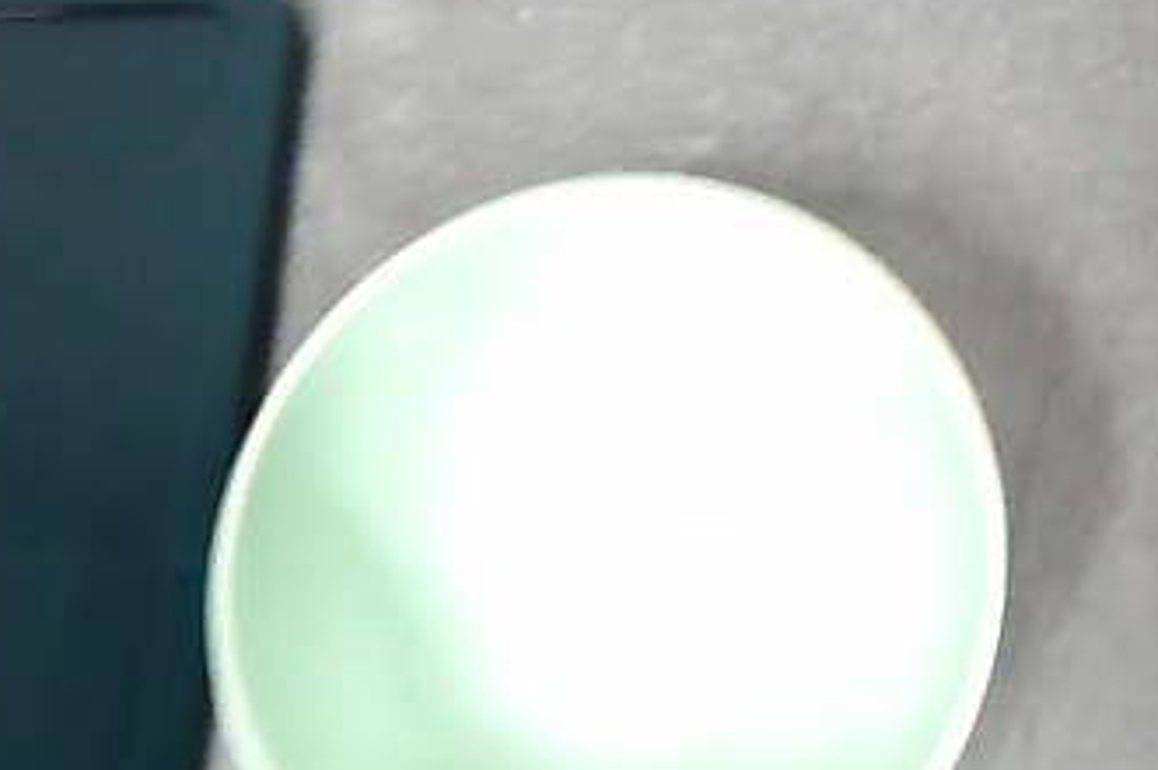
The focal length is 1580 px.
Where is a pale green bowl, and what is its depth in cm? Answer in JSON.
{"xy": [610, 547], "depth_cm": 32.2}
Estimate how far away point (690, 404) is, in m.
0.320
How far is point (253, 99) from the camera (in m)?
0.349
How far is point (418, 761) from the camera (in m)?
0.311
